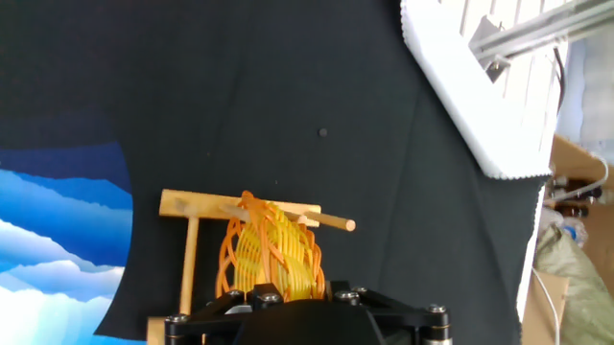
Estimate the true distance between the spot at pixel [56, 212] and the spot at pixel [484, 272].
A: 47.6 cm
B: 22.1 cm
A
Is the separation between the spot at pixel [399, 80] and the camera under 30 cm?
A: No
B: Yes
A
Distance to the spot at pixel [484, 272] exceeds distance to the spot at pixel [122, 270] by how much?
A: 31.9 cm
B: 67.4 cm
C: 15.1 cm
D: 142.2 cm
C
